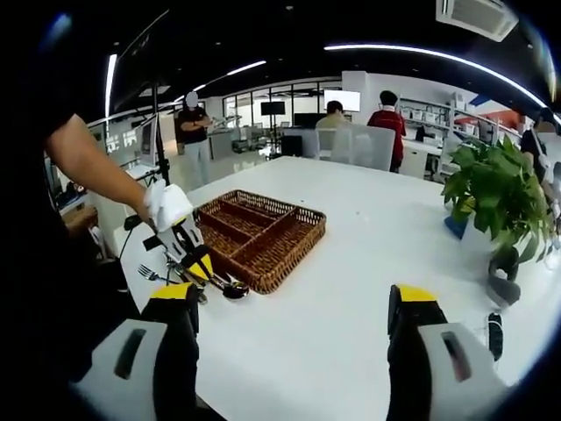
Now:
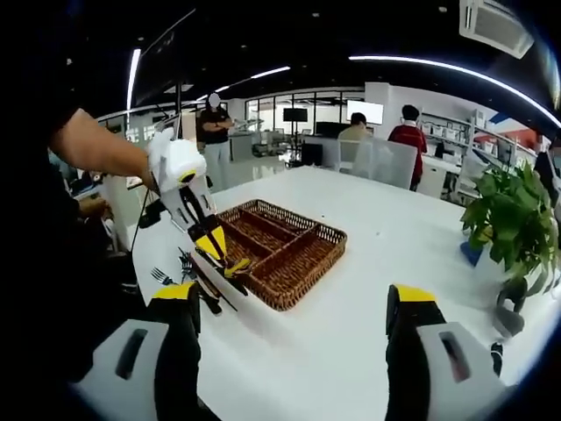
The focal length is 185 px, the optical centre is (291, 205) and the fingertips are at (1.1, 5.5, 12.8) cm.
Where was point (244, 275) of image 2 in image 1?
[225, 260]
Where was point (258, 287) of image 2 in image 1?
[239, 270]
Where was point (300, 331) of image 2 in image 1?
[283, 311]
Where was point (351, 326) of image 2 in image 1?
[336, 304]
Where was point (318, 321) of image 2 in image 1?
[302, 300]
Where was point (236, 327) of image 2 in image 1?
[220, 311]
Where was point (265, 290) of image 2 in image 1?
[246, 273]
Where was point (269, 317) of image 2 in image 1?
[252, 299]
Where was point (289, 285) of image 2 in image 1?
[271, 268]
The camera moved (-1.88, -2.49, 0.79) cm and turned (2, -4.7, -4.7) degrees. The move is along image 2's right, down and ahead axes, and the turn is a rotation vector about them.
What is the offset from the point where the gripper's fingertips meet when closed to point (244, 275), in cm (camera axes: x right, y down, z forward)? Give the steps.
Match in image 1: (225, 260)
Lens distortion: too large to triangulate
Depth by eye ≈ 34.2 cm
Right of the camera ≈ -9.4 cm
Down from the camera ≈ 14.1 cm
From the fingertips = (right, down, depth) − fingertips = (-9.4, 14.1, 34.2) − (1.1, 5.5, 12.8) = (-10.5, 8.6, 21.4) cm
Is that point where the fingertips would close? no
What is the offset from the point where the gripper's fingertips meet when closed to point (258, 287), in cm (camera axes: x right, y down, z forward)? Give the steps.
Match in image 1: (239, 270)
Lens distortion: too large to triangulate
Depth by eye ≈ 32.0 cm
Right of the camera ≈ -6.2 cm
Down from the camera ≈ 15.4 cm
From the fingertips = (right, down, depth) − fingertips = (-6.2, 15.4, 32.0) − (1.1, 5.5, 12.8) = (-7.3, 9.9, 19.2) cm
Is that point where the fingertips would close? no
